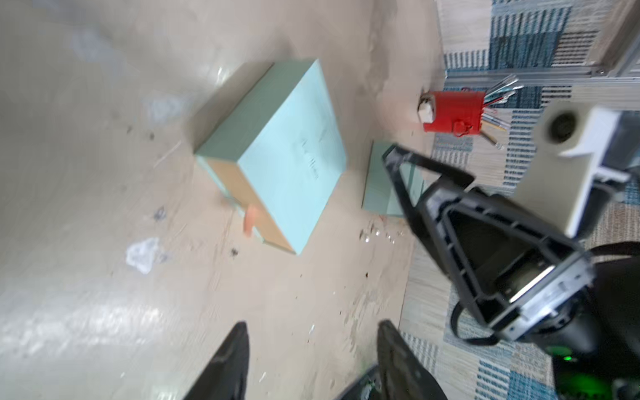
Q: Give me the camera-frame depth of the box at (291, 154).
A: 17.0 centimetres.
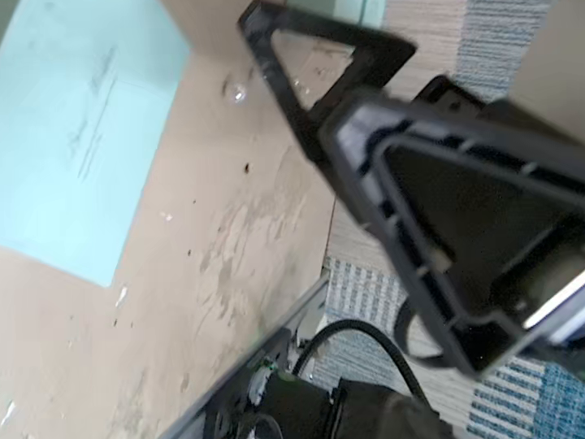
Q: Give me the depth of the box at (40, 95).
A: 12.8 centimetres.
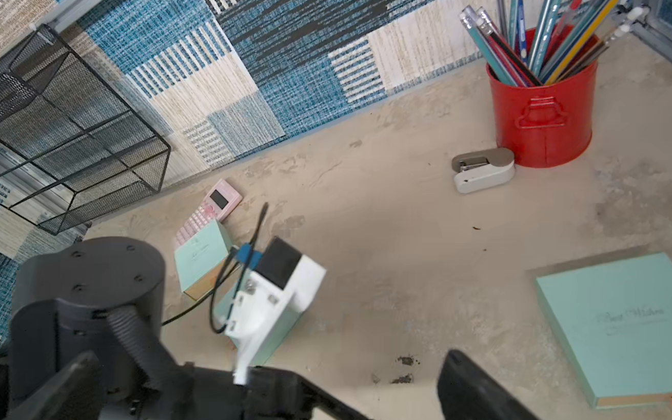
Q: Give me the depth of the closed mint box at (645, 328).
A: 32.3 centimetres.
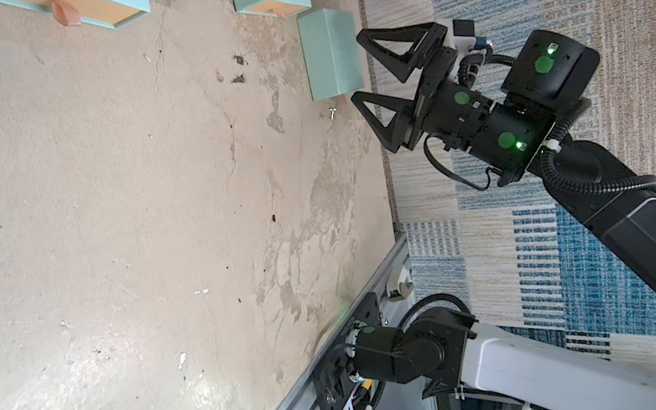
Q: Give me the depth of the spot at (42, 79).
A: 21.1 centimetres.
